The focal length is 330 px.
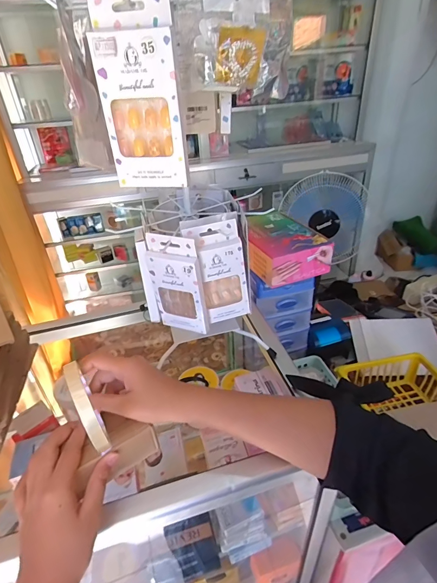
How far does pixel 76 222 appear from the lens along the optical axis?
1799mm

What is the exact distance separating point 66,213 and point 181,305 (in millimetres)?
1793

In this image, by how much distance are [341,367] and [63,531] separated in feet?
1.932

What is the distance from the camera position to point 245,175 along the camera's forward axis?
1.798m

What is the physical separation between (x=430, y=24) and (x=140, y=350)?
2.621m

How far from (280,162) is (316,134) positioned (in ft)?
2.192

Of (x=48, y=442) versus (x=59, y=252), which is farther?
(x=59, y=252)

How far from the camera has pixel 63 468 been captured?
33.4 cm

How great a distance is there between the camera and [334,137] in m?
2.156

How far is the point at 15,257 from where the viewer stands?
142.0 centimetres

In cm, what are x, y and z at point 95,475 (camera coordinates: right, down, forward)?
(-12.5, 18.8, 34.1)

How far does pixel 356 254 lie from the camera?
7.741ft

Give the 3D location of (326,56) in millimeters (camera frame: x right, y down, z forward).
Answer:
(673, -1462, 2078)

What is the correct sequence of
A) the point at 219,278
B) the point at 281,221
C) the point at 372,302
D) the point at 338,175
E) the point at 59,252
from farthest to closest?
1. the point at 59,252
2. the point at 338,175
3. the point at 372,302
4. the point at 281,221
5. the point at 219,278

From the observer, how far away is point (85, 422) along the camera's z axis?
1.013 feet

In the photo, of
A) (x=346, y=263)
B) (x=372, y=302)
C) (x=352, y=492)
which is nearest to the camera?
(x=352, y=492)

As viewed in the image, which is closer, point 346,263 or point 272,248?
point 272,248

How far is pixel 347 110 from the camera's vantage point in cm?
209.4

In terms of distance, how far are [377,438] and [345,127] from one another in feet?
7.474

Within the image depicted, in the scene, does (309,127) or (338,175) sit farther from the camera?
(309,127)

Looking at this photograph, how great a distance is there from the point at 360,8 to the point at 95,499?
251.5cm

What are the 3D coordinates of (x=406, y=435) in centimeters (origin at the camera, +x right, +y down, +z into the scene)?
(19.9, 15.3, 35.5)

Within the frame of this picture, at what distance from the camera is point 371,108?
236.8cm
